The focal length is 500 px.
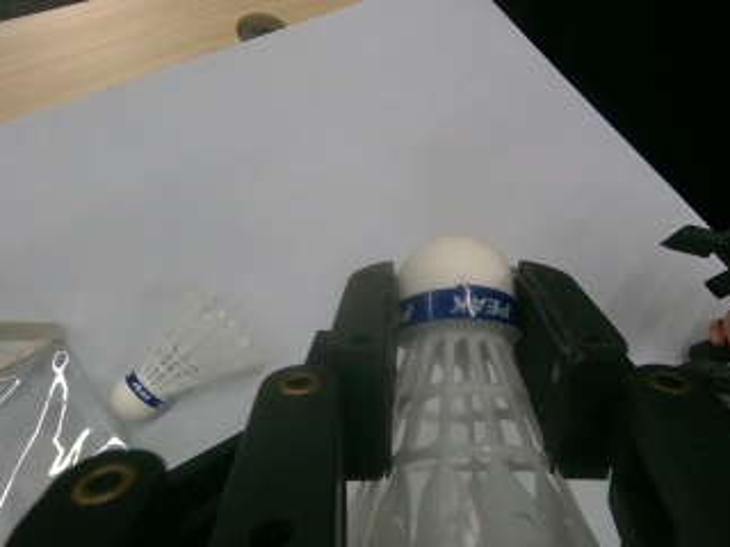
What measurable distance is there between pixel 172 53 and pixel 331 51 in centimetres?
13.5

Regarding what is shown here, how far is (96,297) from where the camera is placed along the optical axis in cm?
32.6

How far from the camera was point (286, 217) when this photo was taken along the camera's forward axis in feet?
1.242

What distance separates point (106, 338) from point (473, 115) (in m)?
0.358

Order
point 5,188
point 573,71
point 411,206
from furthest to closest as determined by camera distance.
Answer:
1. point 573,71
2. point 411,206
3. point 5,188

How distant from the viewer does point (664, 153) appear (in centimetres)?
61.0

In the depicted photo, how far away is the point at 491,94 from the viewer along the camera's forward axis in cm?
48.4

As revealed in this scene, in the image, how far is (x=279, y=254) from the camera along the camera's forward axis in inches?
14.41

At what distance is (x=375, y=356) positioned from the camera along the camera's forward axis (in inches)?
3.01

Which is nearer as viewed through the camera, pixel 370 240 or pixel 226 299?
pixel 226 299

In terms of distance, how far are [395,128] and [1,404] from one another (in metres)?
0.337

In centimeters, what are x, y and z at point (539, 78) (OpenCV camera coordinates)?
(18.6, -20.8, 51.2)

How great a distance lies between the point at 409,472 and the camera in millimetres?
78

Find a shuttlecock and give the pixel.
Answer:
[457,377]

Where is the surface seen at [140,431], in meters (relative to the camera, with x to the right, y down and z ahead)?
(-0.131, 0.093, 0.302)

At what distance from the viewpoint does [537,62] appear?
1.709 feet

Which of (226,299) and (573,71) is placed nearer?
(226,299)

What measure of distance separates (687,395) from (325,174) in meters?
0.358
